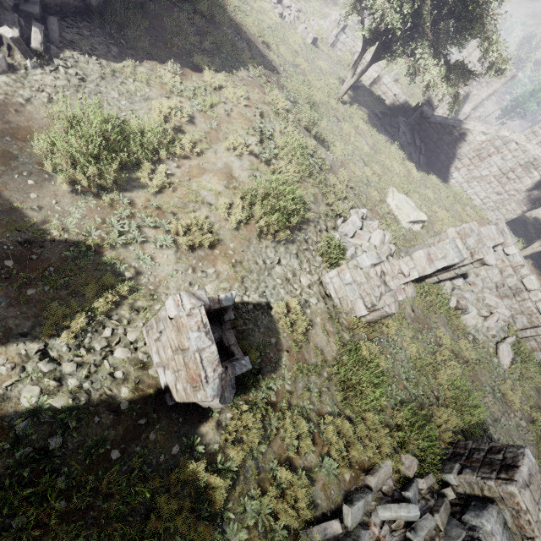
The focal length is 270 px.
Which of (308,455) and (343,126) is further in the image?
(343,126)

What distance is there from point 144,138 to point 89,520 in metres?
6.91

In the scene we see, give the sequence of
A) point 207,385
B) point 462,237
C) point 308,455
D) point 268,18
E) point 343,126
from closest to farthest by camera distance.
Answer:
point 207,385 → point 308,455 → point 462,237 → point 343,126 → point 268,18

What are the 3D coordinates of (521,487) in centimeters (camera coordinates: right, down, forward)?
(456, 393, 490)

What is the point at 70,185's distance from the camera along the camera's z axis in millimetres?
5453

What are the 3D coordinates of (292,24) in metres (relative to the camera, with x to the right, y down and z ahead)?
(1.57, -17.92, 19.73)

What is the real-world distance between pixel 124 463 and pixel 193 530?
124 cm

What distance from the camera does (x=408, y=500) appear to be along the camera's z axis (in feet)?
16.0

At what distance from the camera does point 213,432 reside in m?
4.27

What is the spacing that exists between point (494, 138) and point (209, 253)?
21921mm

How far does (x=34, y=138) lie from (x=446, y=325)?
42.3ft

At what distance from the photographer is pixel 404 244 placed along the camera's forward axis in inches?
464

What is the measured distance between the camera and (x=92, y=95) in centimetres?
689

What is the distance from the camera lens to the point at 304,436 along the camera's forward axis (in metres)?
4.91

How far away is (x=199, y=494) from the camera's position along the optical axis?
3820 millimetres

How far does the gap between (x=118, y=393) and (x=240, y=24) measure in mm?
16683

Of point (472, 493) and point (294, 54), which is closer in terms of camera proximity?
point (472, 493)

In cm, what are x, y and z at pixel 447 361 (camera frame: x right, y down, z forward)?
(547, 281, 836)

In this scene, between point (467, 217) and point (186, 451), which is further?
point (467, 217)

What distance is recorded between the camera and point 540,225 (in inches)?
1024

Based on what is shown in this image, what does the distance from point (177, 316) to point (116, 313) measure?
200cm

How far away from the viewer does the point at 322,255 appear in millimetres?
7863

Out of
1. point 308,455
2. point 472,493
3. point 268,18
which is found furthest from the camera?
point 268,18
